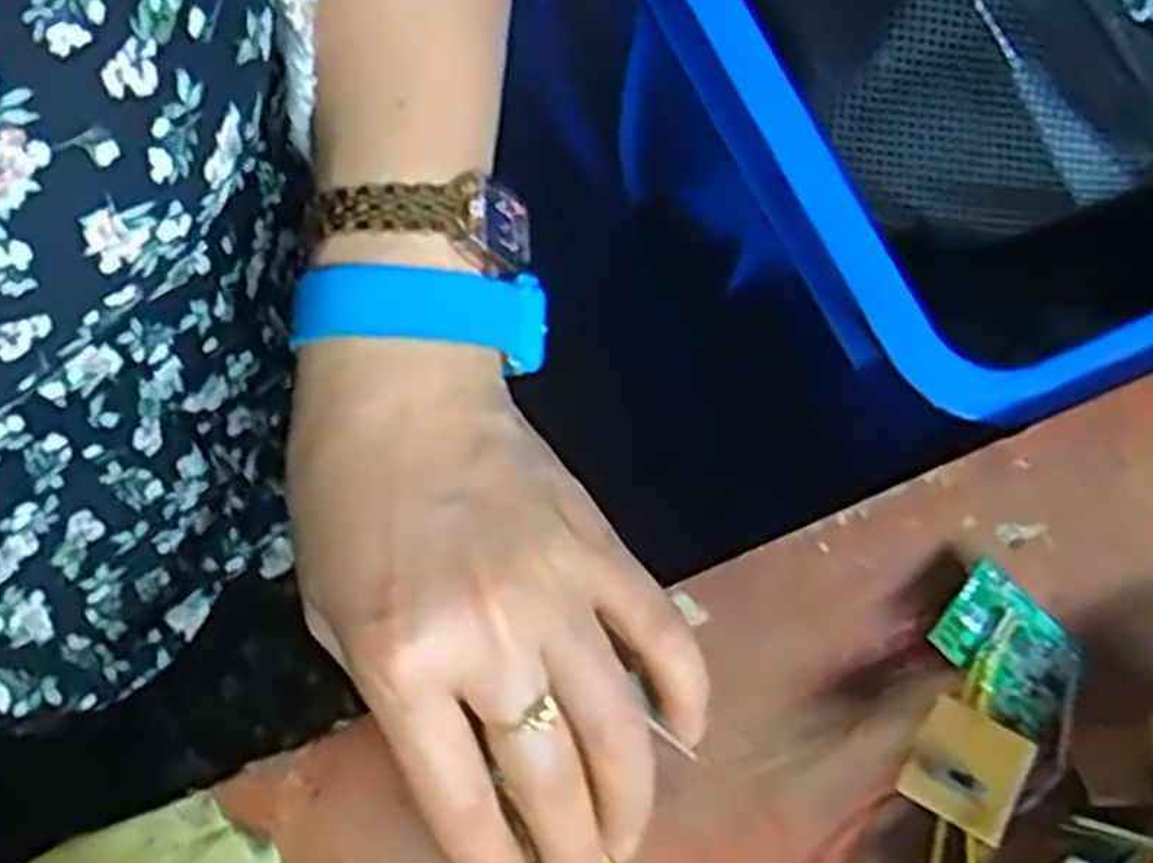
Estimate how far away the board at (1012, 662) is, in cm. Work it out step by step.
Endpoints: (948, 600), (1068, 716)
Physical size ≈ 4.7 cm
Size in the image = √((1068 - 948)² + (716 - 600)²) = 167 px
Focal length ≈ 1130 px
Distance from the camera = focal length · physical size / size in the image = 1130 · 4.7 / 167 = 31.8 cm
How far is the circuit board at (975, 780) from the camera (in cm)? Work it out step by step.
Endpoints: (913, 739), (1018, 802)
Physical size ≈ 3.1 cm
Size in the image = √((1018 - 913)² + (802 - 739)²) = 122 px
Distance from the camera = focal length · physical size / size in the image = 1130 · 3.1 / 122 = 28.7 cm
